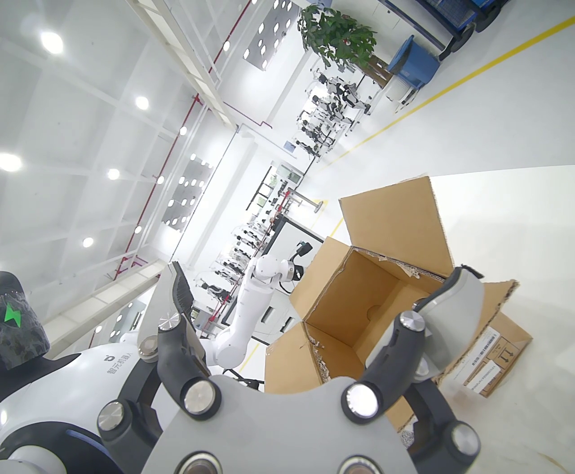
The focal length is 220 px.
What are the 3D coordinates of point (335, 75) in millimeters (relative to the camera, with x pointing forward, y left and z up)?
(4346, -758, 2913)

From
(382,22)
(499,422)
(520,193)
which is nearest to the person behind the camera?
(499,422)

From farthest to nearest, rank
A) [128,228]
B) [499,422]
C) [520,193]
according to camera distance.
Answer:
[128,228], [520,193], [499,422]

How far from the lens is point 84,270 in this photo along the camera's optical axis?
3433mm

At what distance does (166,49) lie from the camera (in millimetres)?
2955

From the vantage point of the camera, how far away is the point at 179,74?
3496mm

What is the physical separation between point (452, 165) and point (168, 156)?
460.9 cm

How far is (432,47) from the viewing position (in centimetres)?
285.9

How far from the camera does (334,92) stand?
438.2 cm

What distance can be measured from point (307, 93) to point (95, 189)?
13.734 feet

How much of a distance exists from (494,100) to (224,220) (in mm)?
4681

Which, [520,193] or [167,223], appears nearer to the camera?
[520,193]

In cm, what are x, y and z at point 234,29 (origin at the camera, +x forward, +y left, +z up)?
(388.8, 116.4, 353.0)

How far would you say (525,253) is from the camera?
1.088 ft

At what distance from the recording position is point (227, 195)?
16.177 ft

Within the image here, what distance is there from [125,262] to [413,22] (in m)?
6.34

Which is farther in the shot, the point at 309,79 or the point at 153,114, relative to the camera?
the point at 309,79

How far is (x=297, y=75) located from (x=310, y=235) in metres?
4.81

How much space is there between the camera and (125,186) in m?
3.56

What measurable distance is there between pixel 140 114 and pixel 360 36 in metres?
3.41

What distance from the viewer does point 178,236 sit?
502.1 cm

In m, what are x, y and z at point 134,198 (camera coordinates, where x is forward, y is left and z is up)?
(3.905, 2.990, 0.453)

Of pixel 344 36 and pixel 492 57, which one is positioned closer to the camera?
pixel 492 57
